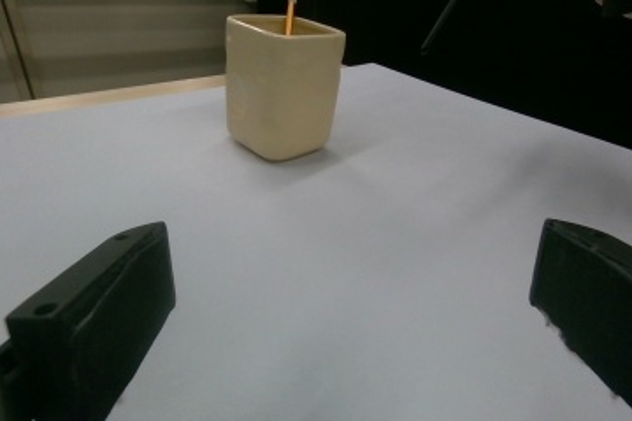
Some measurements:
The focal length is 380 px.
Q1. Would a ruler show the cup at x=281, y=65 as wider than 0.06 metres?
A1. yes

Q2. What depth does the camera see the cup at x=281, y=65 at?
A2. about 29.1 centimetres

